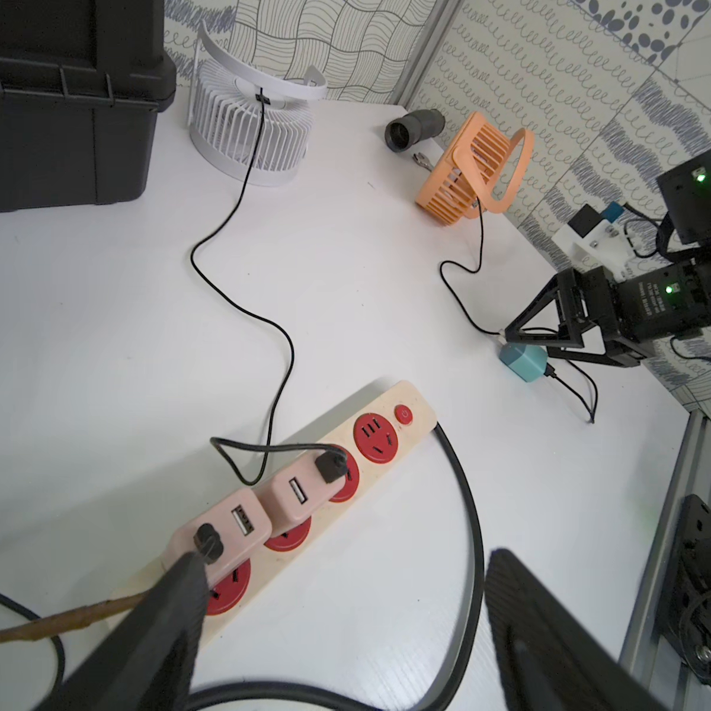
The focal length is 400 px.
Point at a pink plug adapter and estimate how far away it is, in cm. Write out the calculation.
Position in the image: (301, 487)
Endpoints: (282, 468), (315, 509)
Apparent size = sqrt((315 - 282)**2 + (509 - 468)**2) = 53 px
Real size ~ 2.5 cm
Distance = focal length * real size / apparent size = 400 * 2.5 / 53 = 18.9 cm
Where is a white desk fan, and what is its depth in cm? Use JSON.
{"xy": [226, 82], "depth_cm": 38.8}
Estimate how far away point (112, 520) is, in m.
0.219
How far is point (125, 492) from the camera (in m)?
0.229
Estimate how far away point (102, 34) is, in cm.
22.6
